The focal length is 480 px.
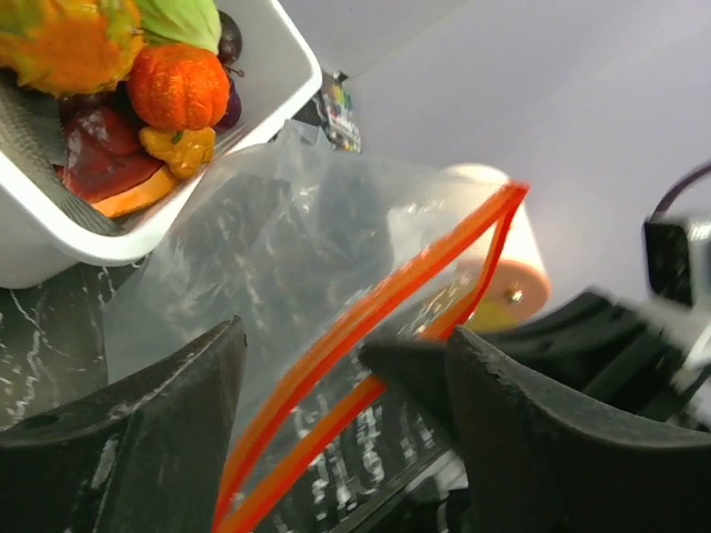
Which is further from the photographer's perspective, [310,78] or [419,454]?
[419,454]

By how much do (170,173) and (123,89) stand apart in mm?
74

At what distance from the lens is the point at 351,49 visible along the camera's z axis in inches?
36.02

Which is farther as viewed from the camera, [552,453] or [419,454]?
[419,454]

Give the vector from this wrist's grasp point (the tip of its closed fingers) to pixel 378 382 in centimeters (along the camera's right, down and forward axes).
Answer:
(1.5, 3.5, 7.9)

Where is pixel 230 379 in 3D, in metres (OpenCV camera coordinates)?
(-0.034, 0.031, 0.131)

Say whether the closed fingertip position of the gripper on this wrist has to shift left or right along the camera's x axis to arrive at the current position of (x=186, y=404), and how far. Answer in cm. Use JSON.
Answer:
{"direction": "left", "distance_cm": 3.1}

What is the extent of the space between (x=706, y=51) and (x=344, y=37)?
565 millimetres

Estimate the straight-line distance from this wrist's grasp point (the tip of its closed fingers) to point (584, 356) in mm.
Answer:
115

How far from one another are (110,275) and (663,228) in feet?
1.356

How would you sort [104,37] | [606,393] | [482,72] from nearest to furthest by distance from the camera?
[606,393] → [104,37] → [482,72]

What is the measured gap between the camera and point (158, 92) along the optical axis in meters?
0.343

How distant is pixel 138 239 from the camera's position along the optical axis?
28.7cm

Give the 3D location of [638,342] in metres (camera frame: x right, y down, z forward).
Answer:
(0.116, 0.031, 0.197)

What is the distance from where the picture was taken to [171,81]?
1.120ft

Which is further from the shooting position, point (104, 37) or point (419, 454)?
point (419, 454)

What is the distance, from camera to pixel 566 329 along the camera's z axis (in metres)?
0.223

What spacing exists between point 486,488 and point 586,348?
12.0 cm

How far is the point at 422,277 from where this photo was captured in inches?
8.32

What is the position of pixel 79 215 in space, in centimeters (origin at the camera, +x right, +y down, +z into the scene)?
(-17.9, -3.3, 30.7)

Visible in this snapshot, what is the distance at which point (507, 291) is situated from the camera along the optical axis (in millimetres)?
662

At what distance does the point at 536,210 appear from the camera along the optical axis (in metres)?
0.818

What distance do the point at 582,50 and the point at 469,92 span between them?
0.192 metres

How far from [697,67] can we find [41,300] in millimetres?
869

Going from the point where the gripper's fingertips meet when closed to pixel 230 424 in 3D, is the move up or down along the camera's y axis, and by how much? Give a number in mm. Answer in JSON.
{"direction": "down", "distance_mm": 24}

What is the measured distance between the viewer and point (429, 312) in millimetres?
237

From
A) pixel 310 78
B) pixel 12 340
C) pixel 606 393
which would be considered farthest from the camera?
pixel 310 78
